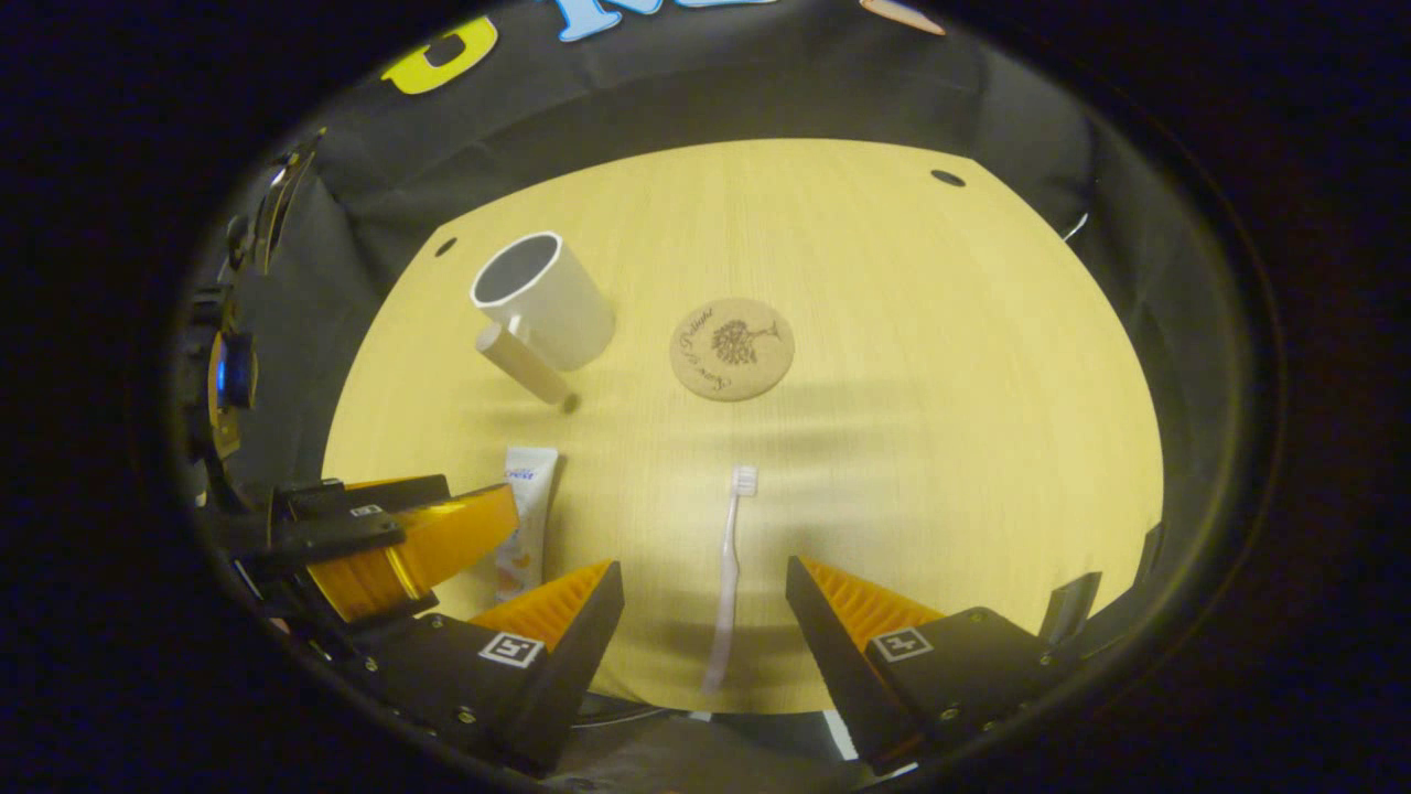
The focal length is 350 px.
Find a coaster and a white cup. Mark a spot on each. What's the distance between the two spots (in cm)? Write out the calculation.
Coaster: at (732, 340), depth ≈ 23.3 cm
White cup: at (536, 293), depth ≈ 17.2 cm
Gap in the image plane ≈ 11.4 cm
Depth gap = 23.3 − 17.2 = 6.1 cm
Total distance = √(gap in the image plane² + depth gap²) = √(11.4² + 6.1²) = 12.9 cm
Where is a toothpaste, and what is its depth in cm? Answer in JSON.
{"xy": [531, 461], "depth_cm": 20.2}
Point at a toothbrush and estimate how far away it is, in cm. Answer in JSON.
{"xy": [746, 475], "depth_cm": 19.8}
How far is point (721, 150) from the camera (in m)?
0.39
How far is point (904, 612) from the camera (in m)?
0.09
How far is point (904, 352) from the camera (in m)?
0.21
